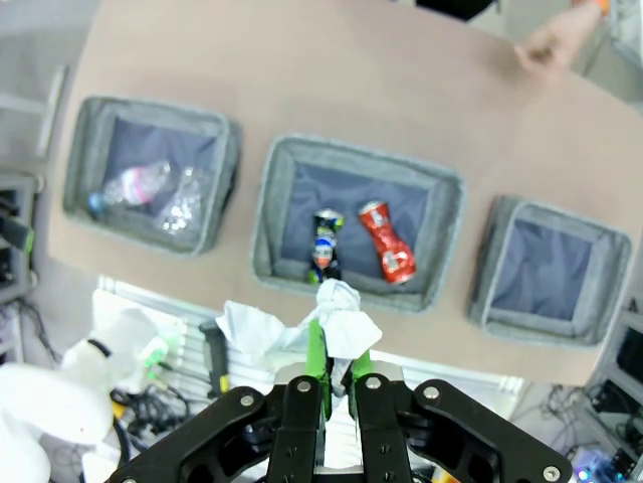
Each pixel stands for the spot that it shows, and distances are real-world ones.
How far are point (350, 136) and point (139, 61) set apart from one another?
1.352ft

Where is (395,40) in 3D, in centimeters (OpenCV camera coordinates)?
(12.5, -35.1, 53.2)

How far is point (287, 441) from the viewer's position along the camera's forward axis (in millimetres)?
85

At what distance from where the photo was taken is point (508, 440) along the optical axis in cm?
7.8

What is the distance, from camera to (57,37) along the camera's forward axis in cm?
137.6

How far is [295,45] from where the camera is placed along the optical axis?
54.1 centimetres

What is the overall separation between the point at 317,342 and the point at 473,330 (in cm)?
56.6

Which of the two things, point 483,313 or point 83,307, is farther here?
point 83,307

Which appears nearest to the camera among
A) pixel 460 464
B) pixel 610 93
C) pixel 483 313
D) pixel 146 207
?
pixel 460 464

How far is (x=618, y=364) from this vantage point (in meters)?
1.351

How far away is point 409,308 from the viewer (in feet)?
1.771

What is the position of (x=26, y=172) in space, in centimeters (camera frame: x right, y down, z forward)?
(-158.6, -43.5, 150.4)

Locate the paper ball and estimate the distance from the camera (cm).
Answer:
(341, 317), 13.4 cm

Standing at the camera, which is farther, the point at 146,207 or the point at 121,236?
the point at 146,207

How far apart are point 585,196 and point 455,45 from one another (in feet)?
1.193

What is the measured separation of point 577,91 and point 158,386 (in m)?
1.073

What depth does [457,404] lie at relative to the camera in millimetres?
94

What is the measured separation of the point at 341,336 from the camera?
12.9cm
